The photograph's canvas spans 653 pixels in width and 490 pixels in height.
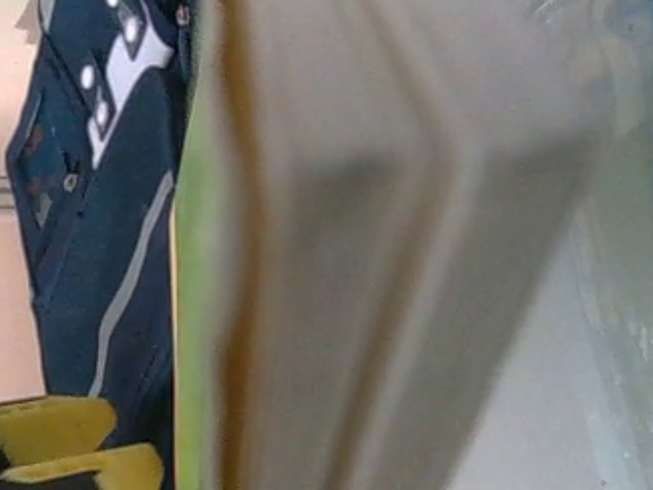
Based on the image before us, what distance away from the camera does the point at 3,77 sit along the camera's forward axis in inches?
27.72

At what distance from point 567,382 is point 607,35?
96 mm

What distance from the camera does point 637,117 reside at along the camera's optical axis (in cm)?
22.1

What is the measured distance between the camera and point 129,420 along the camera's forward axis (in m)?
0.38

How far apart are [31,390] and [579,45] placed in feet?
2.41

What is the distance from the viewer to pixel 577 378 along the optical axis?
23.4 cm

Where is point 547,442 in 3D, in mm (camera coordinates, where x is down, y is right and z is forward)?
(60, 65, 242)

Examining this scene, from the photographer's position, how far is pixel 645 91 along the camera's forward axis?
0.22m

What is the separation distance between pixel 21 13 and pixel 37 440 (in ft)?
1.36

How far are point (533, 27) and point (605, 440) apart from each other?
0.12 meters

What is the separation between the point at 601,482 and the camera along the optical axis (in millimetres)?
226

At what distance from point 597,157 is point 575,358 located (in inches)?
2.22

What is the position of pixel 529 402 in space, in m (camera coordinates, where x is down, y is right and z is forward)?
(0.049, 0.061, 0.248)

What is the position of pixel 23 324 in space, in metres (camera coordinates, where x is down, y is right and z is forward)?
(0.088, -0.338, 0.843)

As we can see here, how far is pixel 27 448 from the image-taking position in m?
0.35

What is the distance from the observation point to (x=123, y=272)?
39.2cm

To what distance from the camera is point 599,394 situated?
0.23 m
